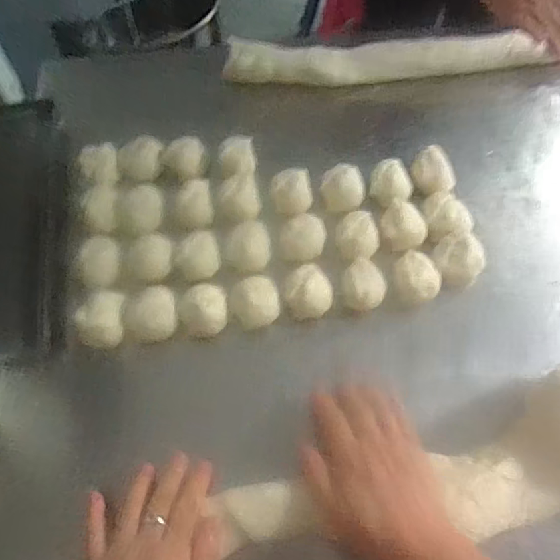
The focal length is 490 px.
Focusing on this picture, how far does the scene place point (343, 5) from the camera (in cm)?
160.0

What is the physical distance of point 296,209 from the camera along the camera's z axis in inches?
21.94

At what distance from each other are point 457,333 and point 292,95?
382 millimetres

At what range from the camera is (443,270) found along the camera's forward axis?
0.519 metres

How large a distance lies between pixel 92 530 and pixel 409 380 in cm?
31.4

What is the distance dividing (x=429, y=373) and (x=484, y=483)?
12.1 centimetres

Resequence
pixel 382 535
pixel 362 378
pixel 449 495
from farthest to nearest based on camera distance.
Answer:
pixel 362 378 > pixel 449 495 > pixel 382 535

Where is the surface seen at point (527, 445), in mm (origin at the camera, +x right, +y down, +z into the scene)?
(211, 141, 419)

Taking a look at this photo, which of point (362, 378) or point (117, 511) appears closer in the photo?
point (117, 511)

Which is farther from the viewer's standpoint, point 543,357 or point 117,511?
point 543,357

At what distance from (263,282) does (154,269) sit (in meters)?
0.117

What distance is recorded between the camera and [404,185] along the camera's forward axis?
560 millimetres

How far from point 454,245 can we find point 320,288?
154 millimetres

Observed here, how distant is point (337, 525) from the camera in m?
0.377

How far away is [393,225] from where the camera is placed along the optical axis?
21.18 inches

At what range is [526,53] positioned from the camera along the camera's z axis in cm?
66.6

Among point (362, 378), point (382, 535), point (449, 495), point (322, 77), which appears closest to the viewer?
point (382, 535)

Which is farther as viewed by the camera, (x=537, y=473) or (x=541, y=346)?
(x=541, y=346)

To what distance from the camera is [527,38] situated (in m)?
0.665

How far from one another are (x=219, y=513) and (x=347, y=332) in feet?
0.698

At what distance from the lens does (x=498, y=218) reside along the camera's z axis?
57.9 cm

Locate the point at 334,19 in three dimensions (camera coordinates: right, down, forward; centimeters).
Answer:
(18.3, -87.7, 165.1)

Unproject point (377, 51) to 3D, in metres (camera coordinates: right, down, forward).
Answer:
(0.130, -0.304, 0.653)
